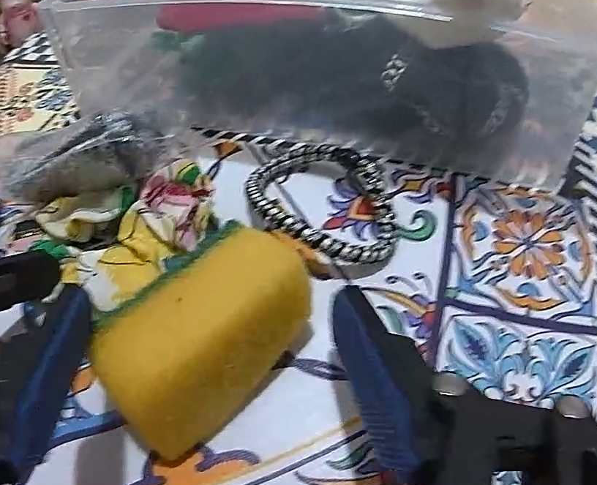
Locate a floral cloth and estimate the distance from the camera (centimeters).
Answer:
[164, 211], 15.3 centimeters

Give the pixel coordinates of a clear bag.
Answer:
[83, 153]

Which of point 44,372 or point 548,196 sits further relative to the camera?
point 548,196

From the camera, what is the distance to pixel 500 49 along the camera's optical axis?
0.439 feet

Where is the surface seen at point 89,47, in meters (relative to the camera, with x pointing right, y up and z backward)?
(-0.098, 0.093, -0.185)

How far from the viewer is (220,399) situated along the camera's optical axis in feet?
0.378

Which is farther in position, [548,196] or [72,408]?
[548,196]

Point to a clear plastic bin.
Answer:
(581, 109)

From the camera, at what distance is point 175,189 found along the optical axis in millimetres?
157

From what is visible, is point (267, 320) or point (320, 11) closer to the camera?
point (267, 320)

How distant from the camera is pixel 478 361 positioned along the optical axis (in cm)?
13.5

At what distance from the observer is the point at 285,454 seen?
4.73 inches

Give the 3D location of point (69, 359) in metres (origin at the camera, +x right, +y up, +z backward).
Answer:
(-0.050, -0.028, -0.090)

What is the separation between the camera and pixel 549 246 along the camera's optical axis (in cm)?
16.2

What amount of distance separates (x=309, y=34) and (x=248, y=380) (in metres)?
0.119

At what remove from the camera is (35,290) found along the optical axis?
131mm

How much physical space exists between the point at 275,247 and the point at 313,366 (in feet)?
0.136

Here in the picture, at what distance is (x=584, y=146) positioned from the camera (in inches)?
7.69

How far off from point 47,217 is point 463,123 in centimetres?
16.8

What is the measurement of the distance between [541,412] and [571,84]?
0.114m
